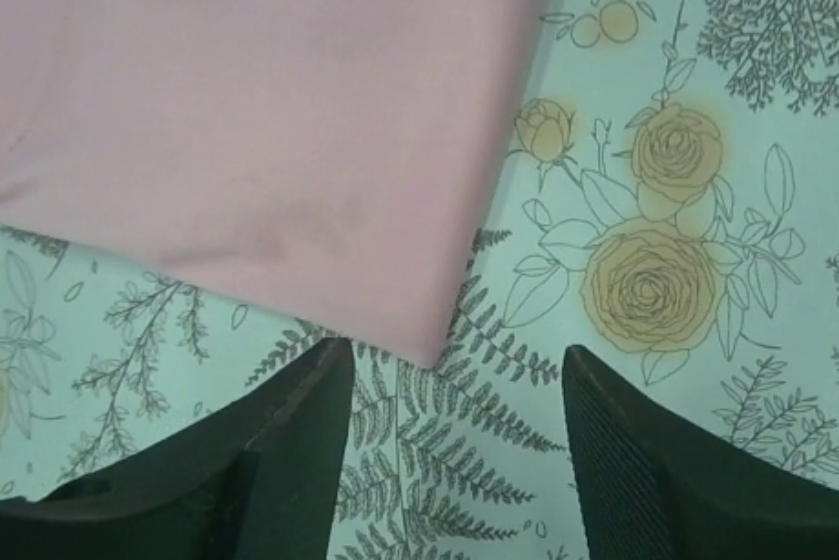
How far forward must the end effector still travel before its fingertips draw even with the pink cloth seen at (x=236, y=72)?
11.4cm
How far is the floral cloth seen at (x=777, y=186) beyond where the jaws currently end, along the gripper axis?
7.0cm
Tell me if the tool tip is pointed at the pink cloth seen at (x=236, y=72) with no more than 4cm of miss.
No
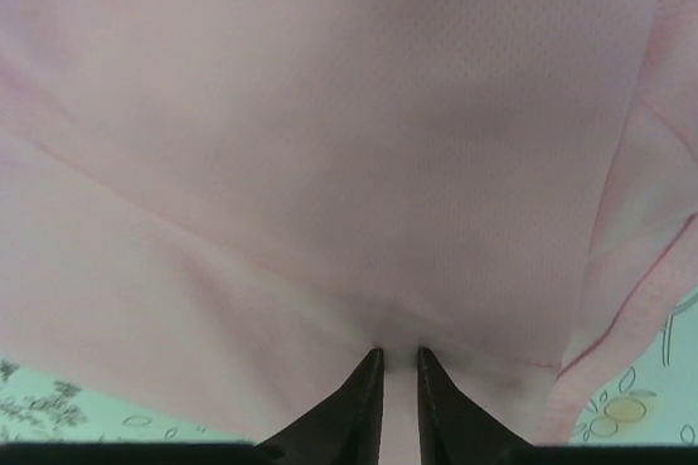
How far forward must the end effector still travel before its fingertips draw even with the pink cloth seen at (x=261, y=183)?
1.9cm
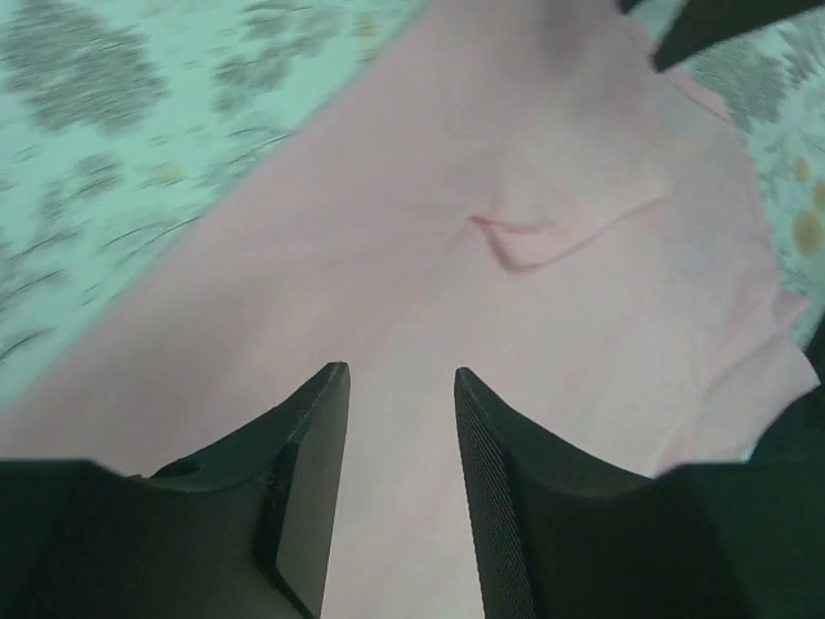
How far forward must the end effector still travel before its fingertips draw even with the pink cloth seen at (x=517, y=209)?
16.5cm
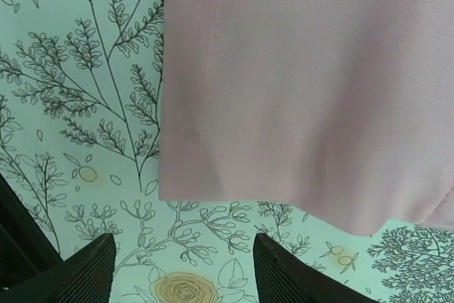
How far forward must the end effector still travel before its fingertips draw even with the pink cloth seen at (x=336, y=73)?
4.2cm
